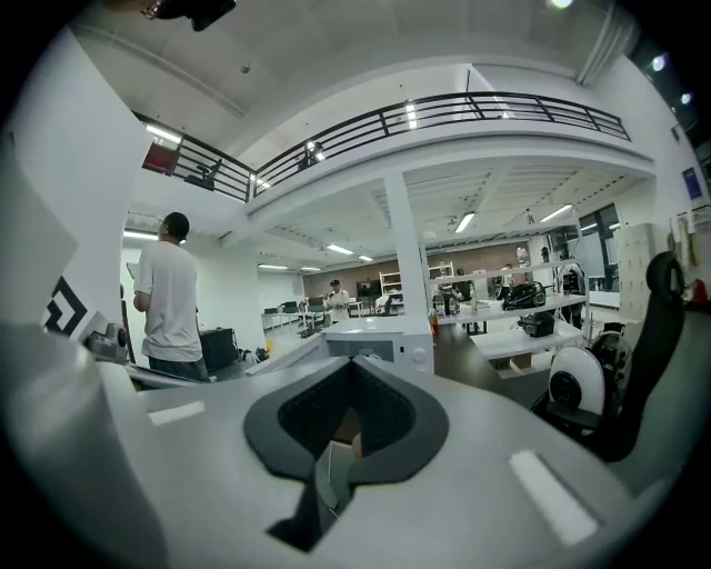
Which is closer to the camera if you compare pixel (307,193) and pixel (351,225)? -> pixel (307,193)
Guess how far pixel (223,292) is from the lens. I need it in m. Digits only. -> 3.13
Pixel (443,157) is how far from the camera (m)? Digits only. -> 1.40
